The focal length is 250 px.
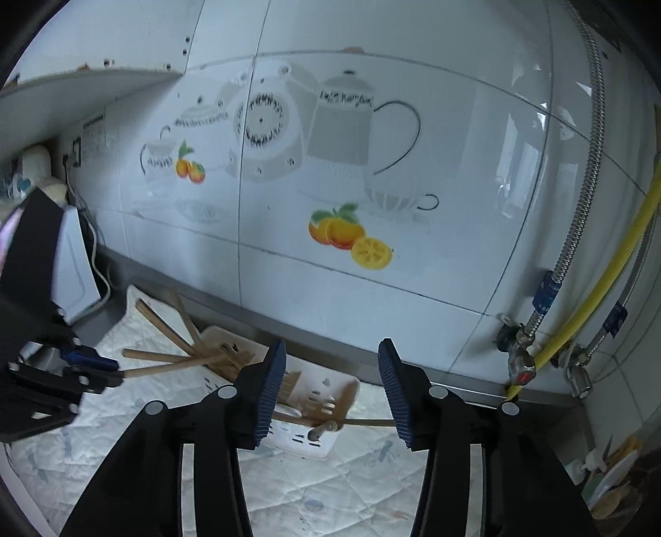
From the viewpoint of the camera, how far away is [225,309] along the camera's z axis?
0.378m

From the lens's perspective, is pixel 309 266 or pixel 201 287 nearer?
pixel 309 266

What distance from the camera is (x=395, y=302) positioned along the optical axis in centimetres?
30.0

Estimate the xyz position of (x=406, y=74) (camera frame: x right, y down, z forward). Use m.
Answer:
(0.074, -0.200, 0.178)

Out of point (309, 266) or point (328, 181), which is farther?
point (309, 266)

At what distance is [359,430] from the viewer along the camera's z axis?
34.3cm

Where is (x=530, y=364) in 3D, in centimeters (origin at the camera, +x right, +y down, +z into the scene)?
(22.3, 9.2, 20.6)

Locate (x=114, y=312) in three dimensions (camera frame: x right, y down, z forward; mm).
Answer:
(-524, 77, 452)

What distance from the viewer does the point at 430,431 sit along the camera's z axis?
6.5cm

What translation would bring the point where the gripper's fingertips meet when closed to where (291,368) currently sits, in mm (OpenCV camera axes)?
(-47, 68, 162)

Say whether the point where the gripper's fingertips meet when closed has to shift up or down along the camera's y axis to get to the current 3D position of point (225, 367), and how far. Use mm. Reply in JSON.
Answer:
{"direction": "down", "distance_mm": 59}

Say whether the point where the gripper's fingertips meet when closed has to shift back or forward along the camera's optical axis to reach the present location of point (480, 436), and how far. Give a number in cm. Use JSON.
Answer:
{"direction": "back", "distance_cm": 6.9}

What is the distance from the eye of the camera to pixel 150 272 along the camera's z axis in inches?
16.57

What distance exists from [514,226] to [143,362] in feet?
1.954

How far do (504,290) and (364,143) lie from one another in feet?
0.741

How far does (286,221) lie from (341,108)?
0.144 metres

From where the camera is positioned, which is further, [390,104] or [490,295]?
[490,295]

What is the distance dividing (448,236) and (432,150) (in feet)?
0.299

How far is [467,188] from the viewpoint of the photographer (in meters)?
0.215

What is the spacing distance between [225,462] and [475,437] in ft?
0.245

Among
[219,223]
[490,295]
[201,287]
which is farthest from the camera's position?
[201,287]

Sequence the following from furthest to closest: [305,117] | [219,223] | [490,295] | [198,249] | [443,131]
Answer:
1. [198,249]
2. [219,223]
3. [490,295]
4. [305,117]
5. [443,131]

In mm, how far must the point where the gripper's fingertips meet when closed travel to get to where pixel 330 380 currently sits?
172

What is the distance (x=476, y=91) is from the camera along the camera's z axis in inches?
6.41

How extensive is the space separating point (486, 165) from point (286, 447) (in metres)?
0.409

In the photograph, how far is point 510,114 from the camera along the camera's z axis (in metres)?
0.161

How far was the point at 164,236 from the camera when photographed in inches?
14.66
